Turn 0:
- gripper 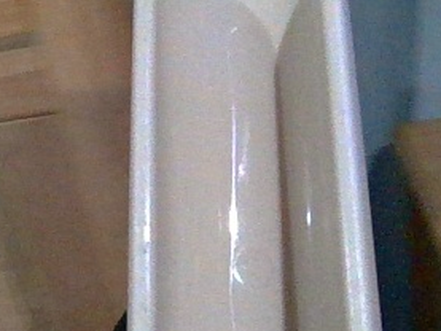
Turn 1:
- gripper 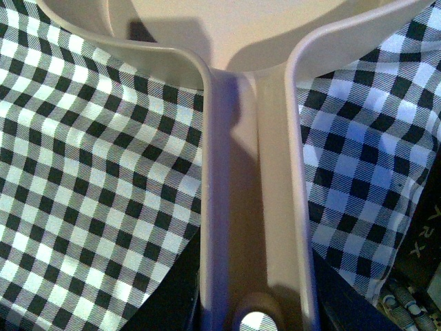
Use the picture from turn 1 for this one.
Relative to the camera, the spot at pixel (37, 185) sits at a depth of 18.7 centimeters.
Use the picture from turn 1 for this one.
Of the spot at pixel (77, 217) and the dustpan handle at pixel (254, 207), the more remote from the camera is the spot at pixel (77, 217).
